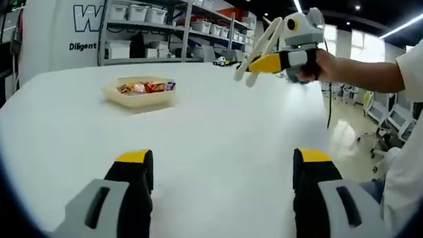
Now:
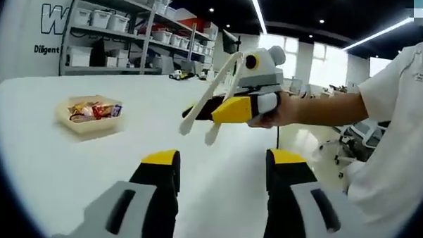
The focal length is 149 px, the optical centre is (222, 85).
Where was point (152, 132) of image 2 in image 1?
[207, 106]
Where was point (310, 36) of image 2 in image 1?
[348, 23]
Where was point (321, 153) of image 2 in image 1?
[358, 145]
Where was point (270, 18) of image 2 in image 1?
[307, 5]
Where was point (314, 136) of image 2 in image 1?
[352, 129]
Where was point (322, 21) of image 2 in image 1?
[357, 7]
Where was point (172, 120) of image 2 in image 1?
[225, 97]
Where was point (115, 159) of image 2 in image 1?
[171, 128]
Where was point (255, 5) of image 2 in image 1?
out of view
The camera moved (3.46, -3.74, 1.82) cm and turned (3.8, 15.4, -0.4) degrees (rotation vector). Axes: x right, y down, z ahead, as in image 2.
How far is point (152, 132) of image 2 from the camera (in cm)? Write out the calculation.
Same point in image 1: (207, 106)
Lens distortion: too large to triangulate
Depth by eye ≈ 30.9 cm
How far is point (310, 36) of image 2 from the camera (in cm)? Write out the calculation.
Same point in image 1: (348, 23)
Lens distortion: too large to triangulate
Depth by eye ≈ 454.3 cm
